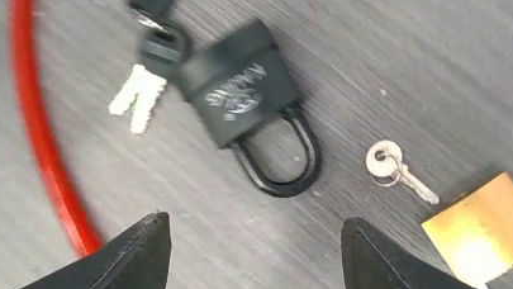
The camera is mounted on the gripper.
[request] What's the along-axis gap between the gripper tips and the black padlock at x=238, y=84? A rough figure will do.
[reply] 11 cm
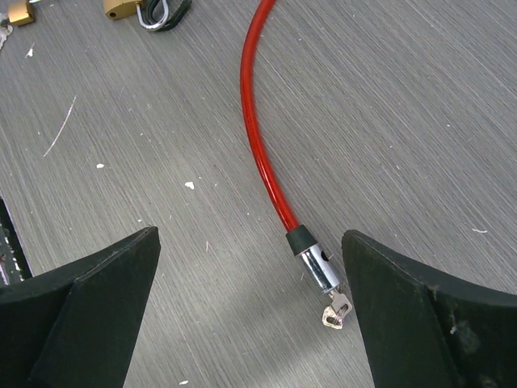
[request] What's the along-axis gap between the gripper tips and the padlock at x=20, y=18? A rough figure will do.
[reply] 34 cm
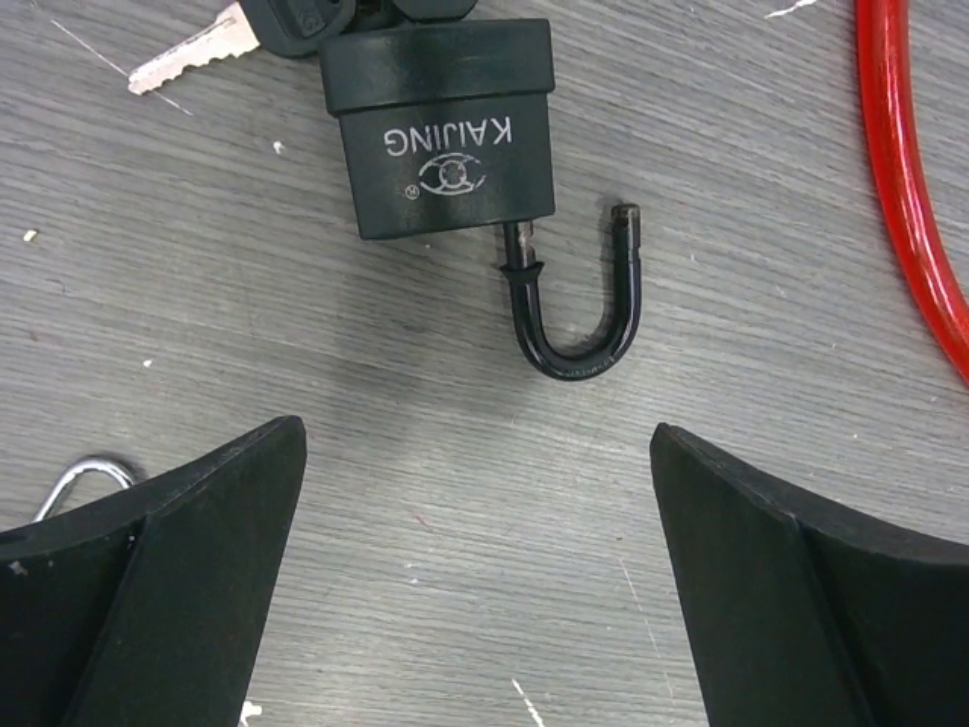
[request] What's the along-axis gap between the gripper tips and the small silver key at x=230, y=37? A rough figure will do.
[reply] 8 cm
